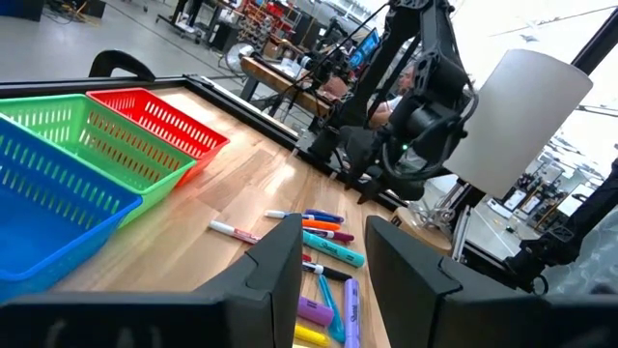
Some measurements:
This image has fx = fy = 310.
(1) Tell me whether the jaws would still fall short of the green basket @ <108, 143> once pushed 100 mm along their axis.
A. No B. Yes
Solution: B
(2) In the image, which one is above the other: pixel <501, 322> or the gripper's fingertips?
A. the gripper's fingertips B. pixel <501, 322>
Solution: A
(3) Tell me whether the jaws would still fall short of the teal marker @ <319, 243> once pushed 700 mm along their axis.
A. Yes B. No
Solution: B
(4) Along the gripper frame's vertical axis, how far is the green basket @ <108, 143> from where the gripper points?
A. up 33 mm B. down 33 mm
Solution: B
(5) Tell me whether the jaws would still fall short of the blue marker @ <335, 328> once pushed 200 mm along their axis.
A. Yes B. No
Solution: B
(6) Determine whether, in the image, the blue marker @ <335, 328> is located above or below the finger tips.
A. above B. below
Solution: B
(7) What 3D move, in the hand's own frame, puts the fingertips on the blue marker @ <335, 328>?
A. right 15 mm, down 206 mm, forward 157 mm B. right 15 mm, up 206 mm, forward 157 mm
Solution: A
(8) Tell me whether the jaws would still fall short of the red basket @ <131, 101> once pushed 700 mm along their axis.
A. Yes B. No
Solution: B
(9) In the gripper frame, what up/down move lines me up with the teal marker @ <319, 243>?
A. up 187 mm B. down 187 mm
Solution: B
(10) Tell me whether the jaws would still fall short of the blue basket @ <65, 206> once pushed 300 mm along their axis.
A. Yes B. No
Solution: B
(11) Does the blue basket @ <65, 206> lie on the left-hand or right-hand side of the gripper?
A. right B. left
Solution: B
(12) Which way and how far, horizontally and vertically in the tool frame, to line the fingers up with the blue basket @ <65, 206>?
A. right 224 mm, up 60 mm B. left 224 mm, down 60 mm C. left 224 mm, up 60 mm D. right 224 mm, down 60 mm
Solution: B
